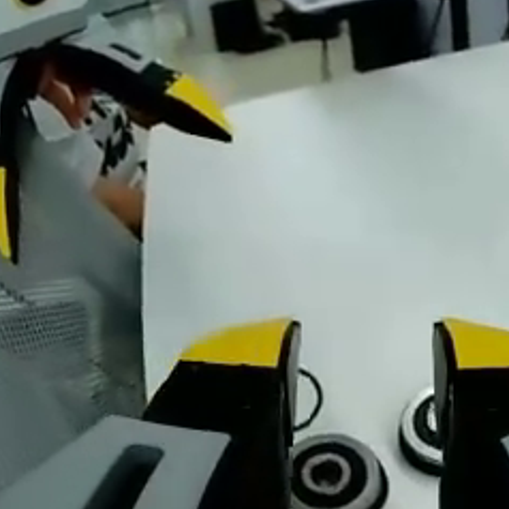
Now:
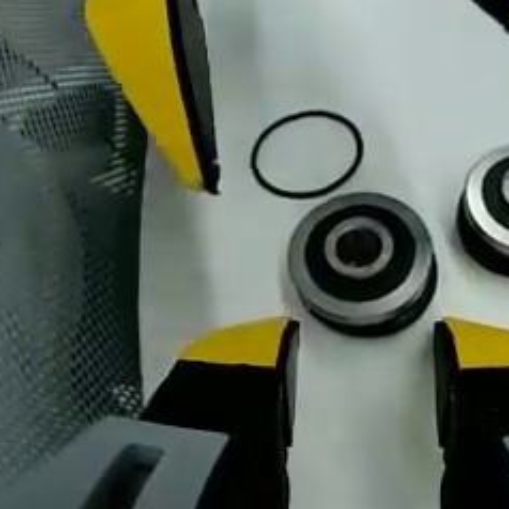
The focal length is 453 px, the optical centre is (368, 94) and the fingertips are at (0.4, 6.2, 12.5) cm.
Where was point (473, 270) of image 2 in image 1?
[417, 476]
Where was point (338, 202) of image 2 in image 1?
[307, 442]
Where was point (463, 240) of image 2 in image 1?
[404, 455]
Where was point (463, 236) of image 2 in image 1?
[404, 452]
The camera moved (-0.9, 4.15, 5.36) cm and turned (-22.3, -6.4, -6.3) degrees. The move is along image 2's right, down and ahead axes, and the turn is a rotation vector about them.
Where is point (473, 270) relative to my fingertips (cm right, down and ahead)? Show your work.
In image 1: (417, 476)
Lens distortion: too large to triangulate
Estimated depth: about 13.3 cm
Right of the camera: about 3.3 cm
Down from the camera: about 5.6 cm
Offset = (right, down, depth) - fingertips = (3.3, 5.6, 13.3) - (0.4, 6.2, 12.5) = (2.9, -0.6, 0.8) cm
Would closing now pinch that exact spot? maybe
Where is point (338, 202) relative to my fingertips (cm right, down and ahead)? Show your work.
In image 1: (307, 442)
Lens distortion: too large to triangulate
Estimated depth: about 13.5 cm
Right of the camera = (x - centre x) * depth / focal length = (338 - 368) * 13.5 / 453 = -0.9 cm
Down from the camera = (y - centre y) * depth / focal length = (202 - 94) * 13.5 / 453 = 3.2 cm
Offset = (right, down, depth) - fingertips = (-0.9, 3.2, 13.5) - (0.4, 6.2, 12.5) = (-1.3, -3.0, 1.0) cm
Would closing now pinch that exact spot? no
